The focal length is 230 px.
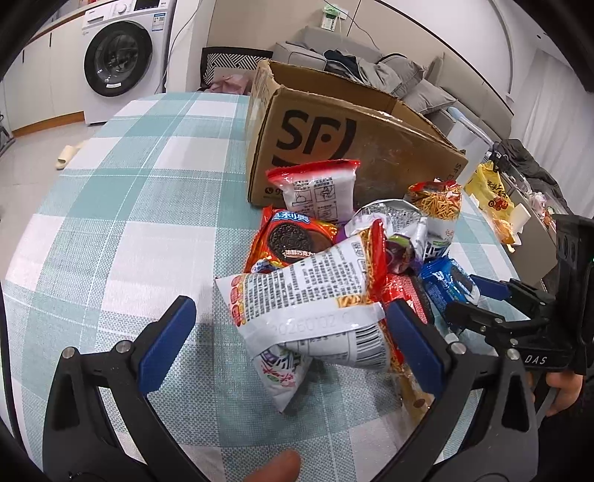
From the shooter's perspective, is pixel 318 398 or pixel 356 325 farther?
pixel 318 398

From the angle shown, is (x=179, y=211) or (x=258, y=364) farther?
(x=179, y=211)

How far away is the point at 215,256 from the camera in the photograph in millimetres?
191

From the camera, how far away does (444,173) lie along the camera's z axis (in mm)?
224

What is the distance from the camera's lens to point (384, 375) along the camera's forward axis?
0.154 metres

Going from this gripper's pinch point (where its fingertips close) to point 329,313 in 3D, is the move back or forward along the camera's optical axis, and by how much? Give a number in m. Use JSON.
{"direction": "back", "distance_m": 0.024}

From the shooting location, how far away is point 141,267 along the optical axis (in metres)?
0.162

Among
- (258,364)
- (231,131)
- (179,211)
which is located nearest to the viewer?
(258,364)

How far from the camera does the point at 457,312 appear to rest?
15.9 centimetres

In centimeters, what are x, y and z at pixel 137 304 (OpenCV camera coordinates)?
(-11.9, 5.6, 14.2)

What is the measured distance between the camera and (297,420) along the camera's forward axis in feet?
0.394

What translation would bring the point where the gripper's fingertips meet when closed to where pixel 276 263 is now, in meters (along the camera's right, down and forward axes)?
(-0.010, -0.013, 0.035)

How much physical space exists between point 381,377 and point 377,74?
1853mm

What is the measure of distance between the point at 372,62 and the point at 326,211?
2.056 m

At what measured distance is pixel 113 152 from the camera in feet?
0.797

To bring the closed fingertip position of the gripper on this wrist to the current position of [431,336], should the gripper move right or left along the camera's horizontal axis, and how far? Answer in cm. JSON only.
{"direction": "right", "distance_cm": 5.7}

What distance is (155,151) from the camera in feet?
0.873

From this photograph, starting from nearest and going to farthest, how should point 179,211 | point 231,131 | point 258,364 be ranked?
point 258,364 → point 179,211 → point 231,131

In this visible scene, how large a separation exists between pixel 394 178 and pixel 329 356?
198mm

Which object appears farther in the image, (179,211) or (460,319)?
(179,211)

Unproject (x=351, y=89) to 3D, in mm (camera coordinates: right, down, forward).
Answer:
(99, -232, 308)

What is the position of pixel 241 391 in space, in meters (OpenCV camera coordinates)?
(-0.033, 0.109, 0.126)

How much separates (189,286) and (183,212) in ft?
0.268

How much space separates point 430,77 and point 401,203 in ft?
8.612

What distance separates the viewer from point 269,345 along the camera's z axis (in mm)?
99

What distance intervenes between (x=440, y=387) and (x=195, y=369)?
14.5 cm

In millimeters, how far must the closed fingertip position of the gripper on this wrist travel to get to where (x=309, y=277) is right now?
17
